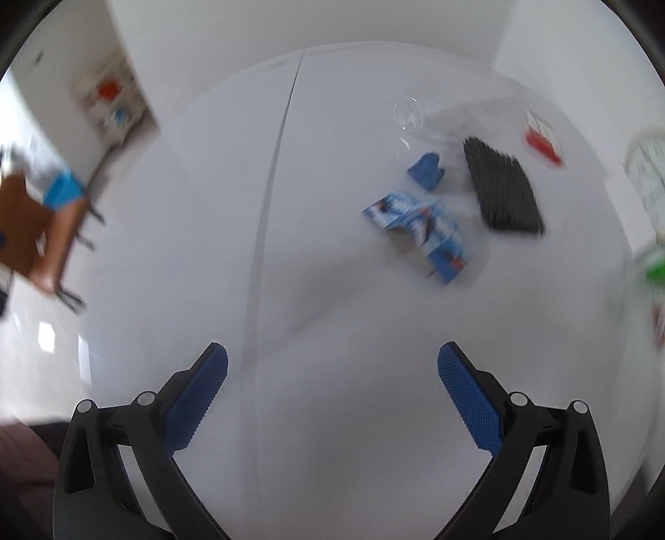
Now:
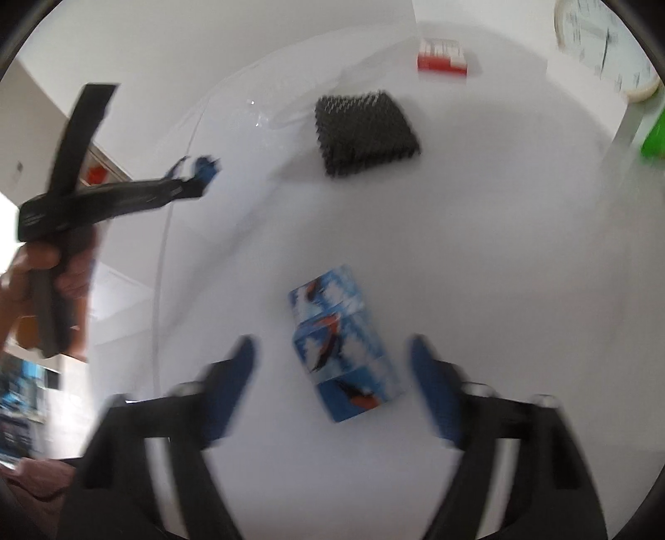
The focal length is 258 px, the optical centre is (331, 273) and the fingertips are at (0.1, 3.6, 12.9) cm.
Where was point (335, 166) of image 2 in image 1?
[496, 222]
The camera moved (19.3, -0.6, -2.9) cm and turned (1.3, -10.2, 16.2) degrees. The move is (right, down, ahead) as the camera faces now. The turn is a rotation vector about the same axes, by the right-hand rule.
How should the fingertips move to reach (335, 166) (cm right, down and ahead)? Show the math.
In image 1: (496, 222)
Lens distortion: too large to triangulate
Estimated depth: about 22.9 cm
Right of the camera: about 0.4 cm
Down from the camera: about -10.1 cm
Offset = (right, down, depth) - fingertips = (0.4, -10.1, 22.9) - (0.1, 3.6, 12.9) = (0.3, -13.7, 10.0) cm
Between the fingers? no
